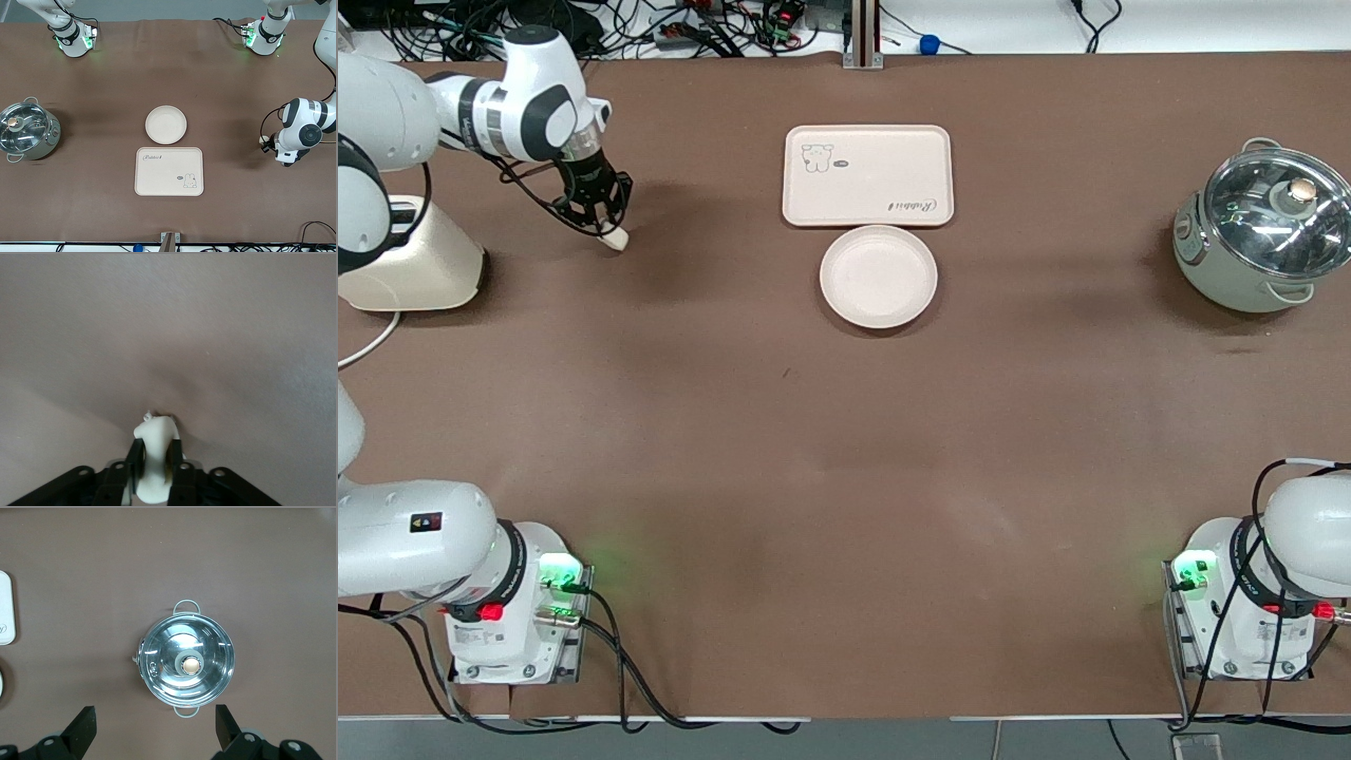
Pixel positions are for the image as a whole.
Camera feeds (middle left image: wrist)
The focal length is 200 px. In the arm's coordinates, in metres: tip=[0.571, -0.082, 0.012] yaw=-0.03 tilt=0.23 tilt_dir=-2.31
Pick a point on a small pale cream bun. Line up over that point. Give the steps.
Small pale cream bun: pixel (156, 456)
Where the gripper would land: (156, 459)
Gap right in the image ~ 0.005 m
Gap up in the image ~ 0.016 m
Image right, in the arm's axes = (cos(yaw), sin(yaw)) = (cos(-0.03), sin(-0.03)) = (1.000, -0.030)
Image up, in the arm's axes = (-sin(yaw), cos(yaw)) = (0.030, 1.000)
Move = gap right * image right + gap up * image up = 0.005 * (1.000, -0.030) + 0.016 * (0.030, 1.000) = (0.005, 0.016) m
Target = tip + move = (0.571, -0.082) + (0.005, 0.016) = (0.576, -0.066) m
Distance to move = sqrt(0.005**2 + 0.016**2) = 0.017 m
Lined up before the move (within 0.02 m)? 0.017 < 0.02, so yes
